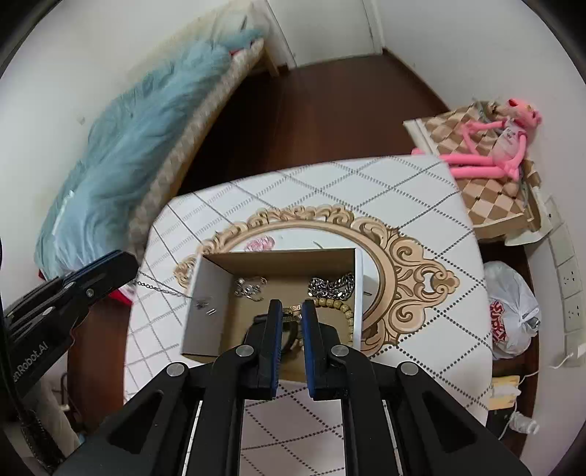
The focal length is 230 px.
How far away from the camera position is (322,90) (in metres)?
1.259

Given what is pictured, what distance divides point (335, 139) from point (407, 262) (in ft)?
3.073

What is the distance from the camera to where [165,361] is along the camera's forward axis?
0.918 ft

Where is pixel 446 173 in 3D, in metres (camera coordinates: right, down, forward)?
(0.226, -0.110, 0.260)

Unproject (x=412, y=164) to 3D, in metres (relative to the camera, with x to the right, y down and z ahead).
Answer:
(0.180, -0.125, 0.285)

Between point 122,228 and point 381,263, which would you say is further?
point 122,228

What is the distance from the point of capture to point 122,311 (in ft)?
3.203

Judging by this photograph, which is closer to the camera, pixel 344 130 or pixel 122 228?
pixel 122 228

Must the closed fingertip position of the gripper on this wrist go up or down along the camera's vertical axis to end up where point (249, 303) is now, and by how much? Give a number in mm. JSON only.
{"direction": "down", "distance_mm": 32}

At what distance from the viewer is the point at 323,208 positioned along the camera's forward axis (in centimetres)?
30.4

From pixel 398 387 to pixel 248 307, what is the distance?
0.233 meters

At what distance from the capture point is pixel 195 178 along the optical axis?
1.230 m

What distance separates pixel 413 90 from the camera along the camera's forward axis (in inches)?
39.95

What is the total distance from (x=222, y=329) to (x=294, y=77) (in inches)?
79.47

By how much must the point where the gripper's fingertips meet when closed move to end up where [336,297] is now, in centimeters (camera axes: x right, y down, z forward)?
(4.8, 1.7, 11.1)

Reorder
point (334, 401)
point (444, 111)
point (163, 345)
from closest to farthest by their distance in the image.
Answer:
point (334, 401)
point (163, 345)
point (444, 111)

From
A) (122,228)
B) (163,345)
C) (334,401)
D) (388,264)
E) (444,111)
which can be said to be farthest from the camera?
(444,111)

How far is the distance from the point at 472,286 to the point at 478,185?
0.448m

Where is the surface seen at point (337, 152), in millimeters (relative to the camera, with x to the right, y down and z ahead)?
(209, -436, 948)

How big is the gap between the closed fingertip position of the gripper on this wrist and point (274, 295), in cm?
14.4

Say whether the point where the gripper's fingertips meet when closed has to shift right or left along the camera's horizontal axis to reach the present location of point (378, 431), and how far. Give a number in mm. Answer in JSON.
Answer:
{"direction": "right", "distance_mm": 22}

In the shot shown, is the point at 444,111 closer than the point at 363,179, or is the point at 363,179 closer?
the point at 363,179

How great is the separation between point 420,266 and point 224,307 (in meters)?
0.246

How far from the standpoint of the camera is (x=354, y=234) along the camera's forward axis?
0.271m

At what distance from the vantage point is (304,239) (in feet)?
0.960

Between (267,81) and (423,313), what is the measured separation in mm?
2195

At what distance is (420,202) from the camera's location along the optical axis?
25.8 cm
